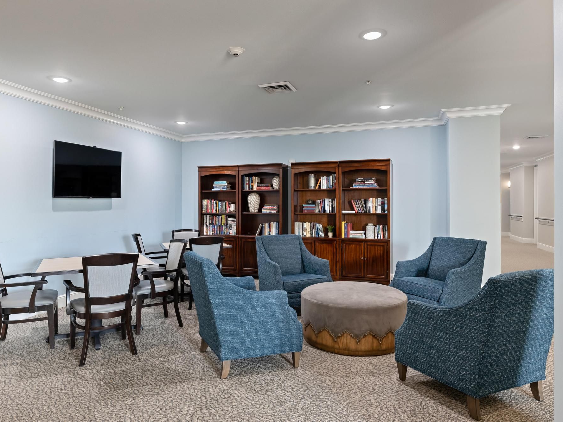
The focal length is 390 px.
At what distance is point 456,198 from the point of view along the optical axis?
5.77 meters

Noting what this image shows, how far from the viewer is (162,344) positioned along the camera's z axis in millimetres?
3752

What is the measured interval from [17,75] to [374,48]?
144 inches

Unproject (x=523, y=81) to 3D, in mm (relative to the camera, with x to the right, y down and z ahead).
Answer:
(2685, -1443, 4419)

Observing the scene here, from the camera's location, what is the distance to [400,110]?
5722 millimetres

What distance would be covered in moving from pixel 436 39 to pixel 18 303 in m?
4.34

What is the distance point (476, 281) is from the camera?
4.46m

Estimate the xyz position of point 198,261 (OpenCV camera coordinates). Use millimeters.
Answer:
(-627, 376, 2906)

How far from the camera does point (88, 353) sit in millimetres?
3527

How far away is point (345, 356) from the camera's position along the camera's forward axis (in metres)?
3.49

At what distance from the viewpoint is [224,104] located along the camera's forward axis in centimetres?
528

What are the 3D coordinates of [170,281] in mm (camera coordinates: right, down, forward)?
(-1290, 825, 4482)

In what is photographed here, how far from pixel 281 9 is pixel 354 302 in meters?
2.43

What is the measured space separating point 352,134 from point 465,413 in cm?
494

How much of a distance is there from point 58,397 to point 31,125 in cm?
337

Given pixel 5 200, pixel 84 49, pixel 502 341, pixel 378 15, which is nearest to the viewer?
pixel 502 341

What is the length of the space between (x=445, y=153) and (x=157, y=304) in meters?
4.81

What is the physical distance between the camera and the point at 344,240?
20.9 feet

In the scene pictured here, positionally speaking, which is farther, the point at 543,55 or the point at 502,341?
the point at 543,55

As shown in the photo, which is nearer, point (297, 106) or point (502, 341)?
point (502, 341)

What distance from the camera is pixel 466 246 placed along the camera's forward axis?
15.2ft

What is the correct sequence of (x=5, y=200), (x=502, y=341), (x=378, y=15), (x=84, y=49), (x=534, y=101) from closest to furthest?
(x=502, y=341), (x=378, y=15), (x=84, y=49), (x=5, y=200), (x=534, y=101)

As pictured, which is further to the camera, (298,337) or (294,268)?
(294,268)
